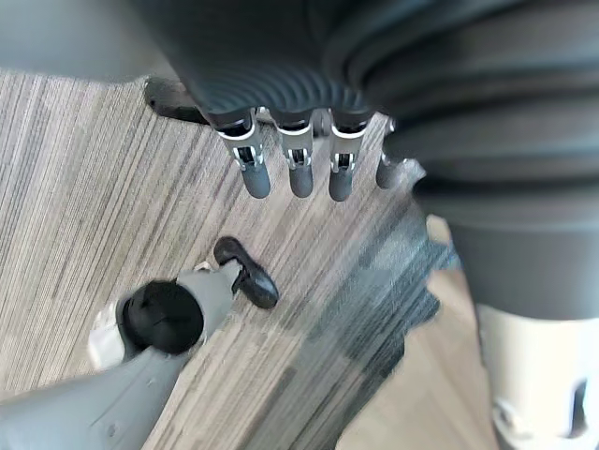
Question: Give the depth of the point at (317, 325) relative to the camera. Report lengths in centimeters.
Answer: About 65.4cm

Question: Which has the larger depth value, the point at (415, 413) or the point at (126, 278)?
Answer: The point at (126, 278)

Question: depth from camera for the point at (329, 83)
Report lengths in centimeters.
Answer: About 7.1cm

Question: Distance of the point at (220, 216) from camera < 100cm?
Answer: Yep

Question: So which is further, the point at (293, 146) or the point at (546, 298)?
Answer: The point at (293, 146)

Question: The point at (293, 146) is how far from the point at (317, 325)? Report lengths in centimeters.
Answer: About 56.6cm

